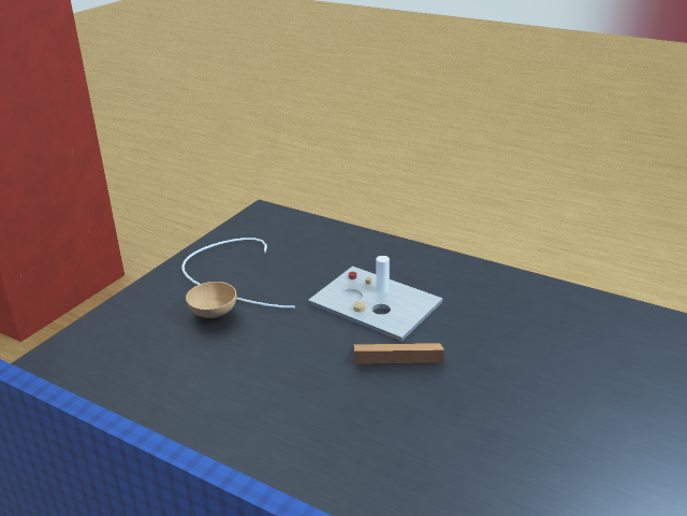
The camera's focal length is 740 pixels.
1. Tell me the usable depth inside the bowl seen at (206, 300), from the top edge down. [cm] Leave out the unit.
3
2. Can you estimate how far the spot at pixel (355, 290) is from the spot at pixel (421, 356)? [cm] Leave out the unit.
21
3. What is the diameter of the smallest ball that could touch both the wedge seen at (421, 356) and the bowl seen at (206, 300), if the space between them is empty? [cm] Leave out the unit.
21
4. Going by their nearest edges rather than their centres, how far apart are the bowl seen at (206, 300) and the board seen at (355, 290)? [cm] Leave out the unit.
12
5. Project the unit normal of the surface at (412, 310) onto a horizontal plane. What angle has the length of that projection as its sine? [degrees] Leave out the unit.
0
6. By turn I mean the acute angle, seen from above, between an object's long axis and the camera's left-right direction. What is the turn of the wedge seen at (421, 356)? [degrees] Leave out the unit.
0
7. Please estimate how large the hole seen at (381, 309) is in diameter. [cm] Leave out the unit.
3
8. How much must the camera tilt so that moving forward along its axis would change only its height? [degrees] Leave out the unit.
59
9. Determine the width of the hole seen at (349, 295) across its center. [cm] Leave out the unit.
4
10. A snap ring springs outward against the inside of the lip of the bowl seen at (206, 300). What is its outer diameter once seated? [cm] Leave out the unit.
8
